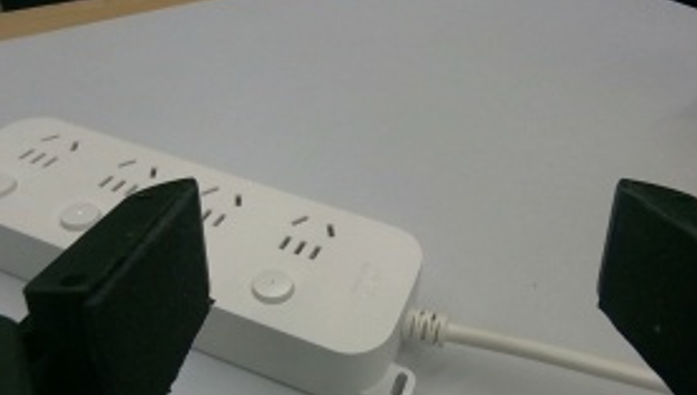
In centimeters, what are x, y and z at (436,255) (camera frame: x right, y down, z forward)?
(4.2, 2.8, 25.9)

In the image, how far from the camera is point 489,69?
424 millimetres

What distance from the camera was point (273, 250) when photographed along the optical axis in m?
0.210

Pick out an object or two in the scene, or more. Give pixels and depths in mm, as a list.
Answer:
- strip (235, 280): 196 mm

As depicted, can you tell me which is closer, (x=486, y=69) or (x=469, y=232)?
(x=469, y=232)

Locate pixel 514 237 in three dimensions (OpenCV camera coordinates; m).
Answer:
(0.084, 0.020, 0.272)

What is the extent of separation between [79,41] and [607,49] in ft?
1.387

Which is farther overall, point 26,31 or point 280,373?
point 26,31

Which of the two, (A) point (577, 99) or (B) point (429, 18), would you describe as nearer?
(A) point (577, 99)

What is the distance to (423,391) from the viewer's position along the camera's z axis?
20.1 cm

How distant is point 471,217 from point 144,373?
0.732 ft

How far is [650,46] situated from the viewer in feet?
1.605

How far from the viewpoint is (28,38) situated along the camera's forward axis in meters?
0.398

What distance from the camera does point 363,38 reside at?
0.449 meters

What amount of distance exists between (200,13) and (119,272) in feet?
1.393

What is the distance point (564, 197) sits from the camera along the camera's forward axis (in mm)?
301

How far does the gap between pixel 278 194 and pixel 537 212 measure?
0.142m

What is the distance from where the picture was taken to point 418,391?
201 mm
